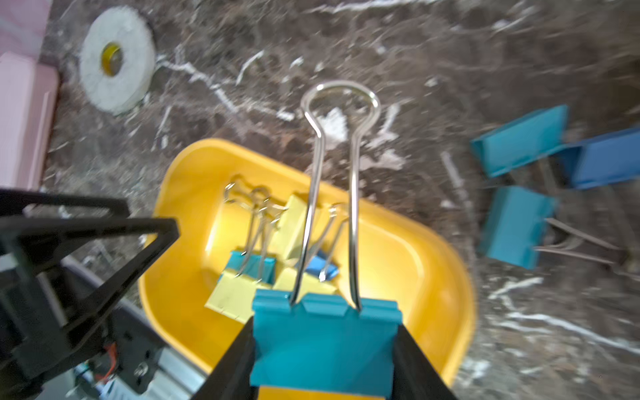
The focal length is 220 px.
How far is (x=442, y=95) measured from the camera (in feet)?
0.632

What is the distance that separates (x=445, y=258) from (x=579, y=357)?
148mm

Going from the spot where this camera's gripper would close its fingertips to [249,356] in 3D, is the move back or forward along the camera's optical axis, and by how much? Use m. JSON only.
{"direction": "back", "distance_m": 0.020}

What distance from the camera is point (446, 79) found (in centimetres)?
19.2

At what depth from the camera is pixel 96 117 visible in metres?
0.302

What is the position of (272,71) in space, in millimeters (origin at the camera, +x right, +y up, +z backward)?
(-47, 126, -234)

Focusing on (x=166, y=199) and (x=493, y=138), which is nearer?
(x=493, y=138)

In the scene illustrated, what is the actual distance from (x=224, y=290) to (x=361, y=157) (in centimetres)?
17.0

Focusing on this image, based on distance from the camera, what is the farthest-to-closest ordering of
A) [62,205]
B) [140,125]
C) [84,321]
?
[140,125] > [62,205] > [84,321]

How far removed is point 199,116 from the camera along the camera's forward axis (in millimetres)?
259

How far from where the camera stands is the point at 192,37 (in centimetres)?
26.1

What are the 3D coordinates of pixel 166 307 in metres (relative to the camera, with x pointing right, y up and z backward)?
(-0.137, -0.090, -0.203)

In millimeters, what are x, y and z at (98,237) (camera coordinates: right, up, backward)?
(-117, -18, -119)

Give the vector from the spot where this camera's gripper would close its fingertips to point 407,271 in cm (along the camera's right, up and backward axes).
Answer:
(7.9, -0.7, -10.1)

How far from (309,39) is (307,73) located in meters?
0.031

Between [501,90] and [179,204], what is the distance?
0.947 ft

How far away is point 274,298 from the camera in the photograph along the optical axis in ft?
0.270

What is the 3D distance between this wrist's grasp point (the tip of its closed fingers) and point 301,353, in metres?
0.016

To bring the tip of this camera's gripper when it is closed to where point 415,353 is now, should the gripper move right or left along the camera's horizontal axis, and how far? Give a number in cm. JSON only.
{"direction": "right", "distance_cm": 3.0}

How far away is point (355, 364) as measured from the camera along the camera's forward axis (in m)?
0.080

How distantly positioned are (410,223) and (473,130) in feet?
0.366

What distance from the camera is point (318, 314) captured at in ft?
0.263

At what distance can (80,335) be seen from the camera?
0.114 m

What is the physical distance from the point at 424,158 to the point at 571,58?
0.121m

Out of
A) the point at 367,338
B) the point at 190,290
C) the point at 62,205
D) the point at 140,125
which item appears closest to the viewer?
the point at 367,338

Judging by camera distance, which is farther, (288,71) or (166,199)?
(288,71)

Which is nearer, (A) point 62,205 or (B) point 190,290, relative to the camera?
(A) point 62,205
